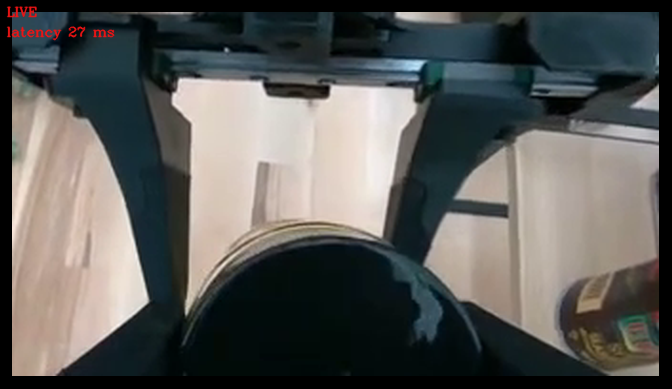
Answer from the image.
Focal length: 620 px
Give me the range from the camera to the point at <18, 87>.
About 0.462 m

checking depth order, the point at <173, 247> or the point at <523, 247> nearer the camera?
The point at <173, 247>

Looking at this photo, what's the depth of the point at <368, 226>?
About 0.489 m

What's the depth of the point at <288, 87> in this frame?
About 0.194 m

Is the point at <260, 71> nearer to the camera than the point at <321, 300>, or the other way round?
The point at <321, 300>

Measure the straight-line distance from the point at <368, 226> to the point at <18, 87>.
About 0.296 m

